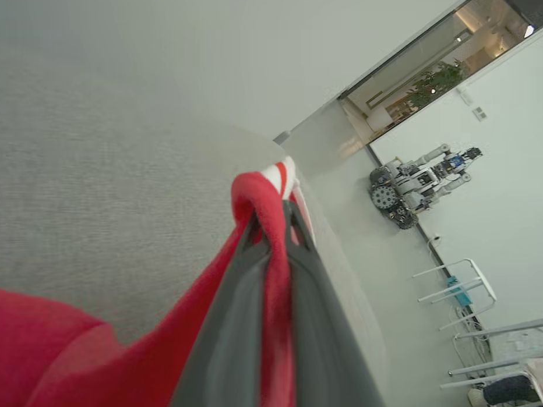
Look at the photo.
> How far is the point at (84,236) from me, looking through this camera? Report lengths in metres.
0.188 m
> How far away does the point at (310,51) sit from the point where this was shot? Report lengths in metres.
0.756 m
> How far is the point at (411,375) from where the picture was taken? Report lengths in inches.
58.9 in
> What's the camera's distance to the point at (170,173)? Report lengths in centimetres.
28.5 cm
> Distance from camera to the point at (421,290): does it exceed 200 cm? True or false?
true
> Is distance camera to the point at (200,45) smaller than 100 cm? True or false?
true
